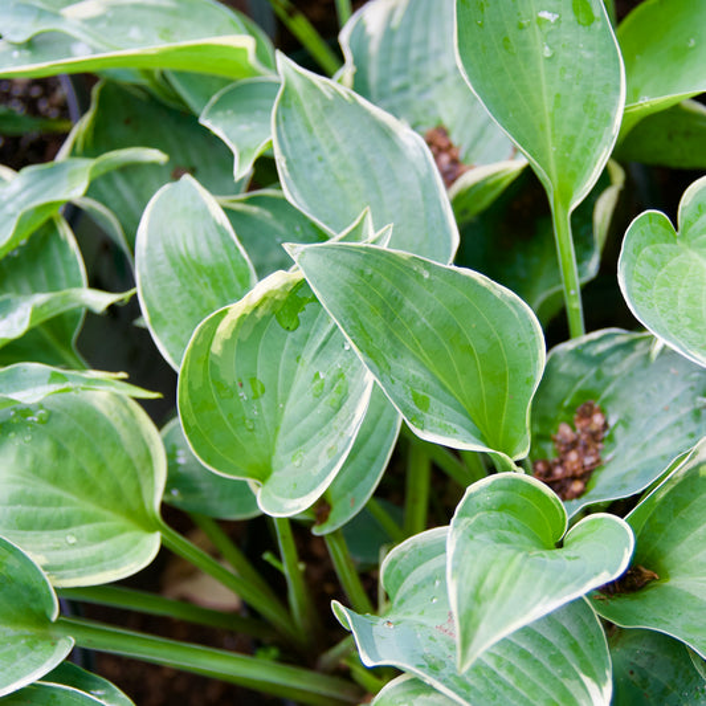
Which has the lower depth value, the green stem @ <164, 609> or the heart-shaped leaf @ <498, 668>?
Answer: The heart-shaped leaf
How far apart, point to point, are the heart-shaped leaf @ <498, 668> and the green stem @ <164, 609>? Roughly is fine.
Answer: Roughly 17 cm
